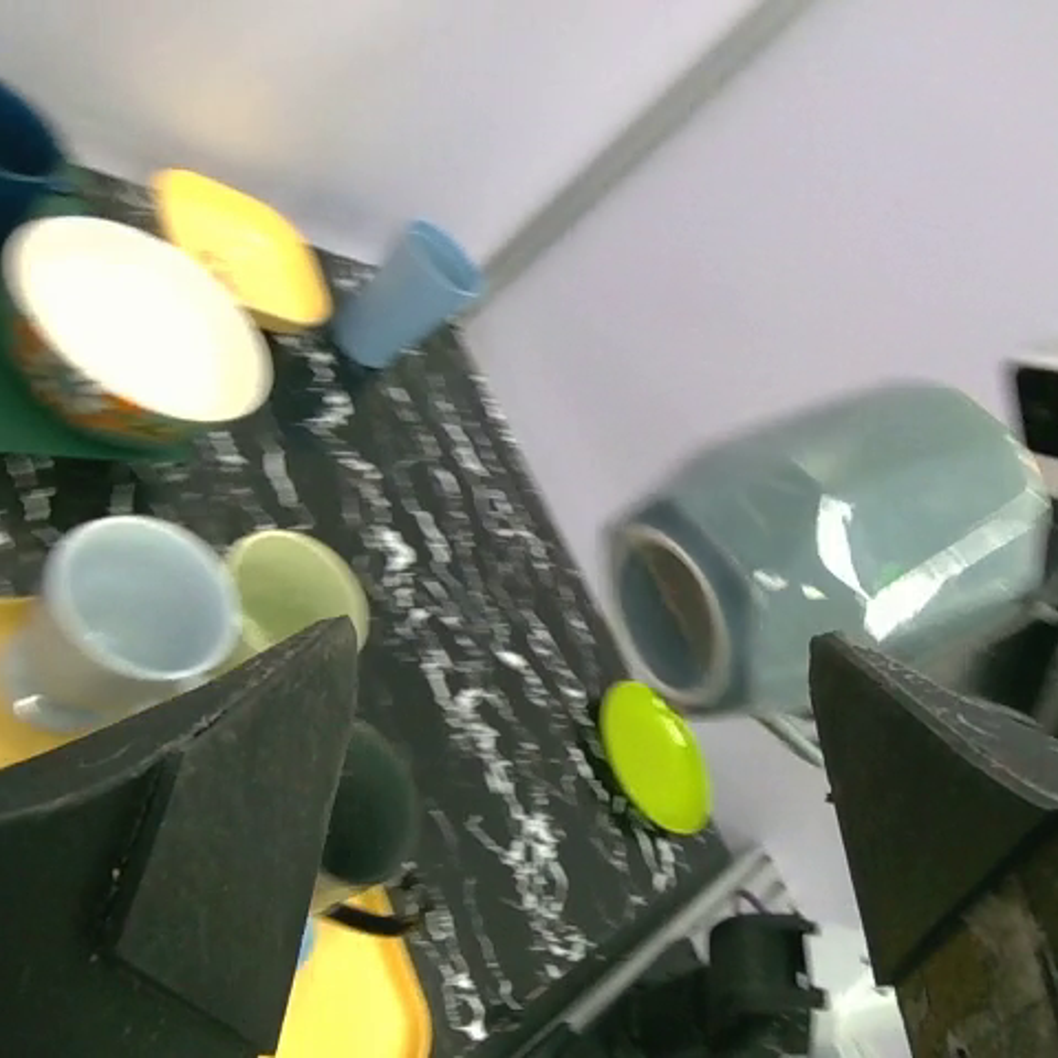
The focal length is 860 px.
If you push the yellow tray at pixel [221, 225] toward the centre of the photo, on which side of it are you, left or right?
[A] right [B] left

[B] left

If this photo were mirrored left to right, would the yellow tray at pixel [221, 225] end up on the right half?
[A] yes [B] no

[A] yes

